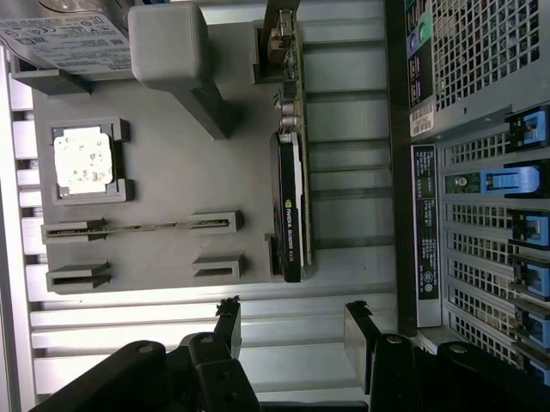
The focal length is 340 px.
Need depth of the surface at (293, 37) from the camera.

19.0 centimetres

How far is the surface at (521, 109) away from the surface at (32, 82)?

30.2 centimetres

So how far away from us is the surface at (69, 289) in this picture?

25.3 centimetres

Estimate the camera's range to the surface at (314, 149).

27.6 centimetres

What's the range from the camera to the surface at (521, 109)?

14.2 centimetres

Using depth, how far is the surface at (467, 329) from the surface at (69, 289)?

28.8 centimetres

